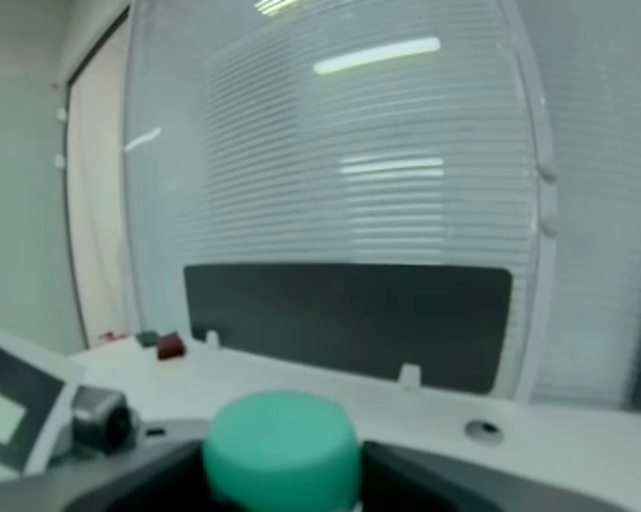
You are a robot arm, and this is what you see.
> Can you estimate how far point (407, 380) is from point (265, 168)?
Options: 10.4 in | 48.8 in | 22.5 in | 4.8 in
22.5 in
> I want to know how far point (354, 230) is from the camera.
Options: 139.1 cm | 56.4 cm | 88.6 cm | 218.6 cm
56.4 cm
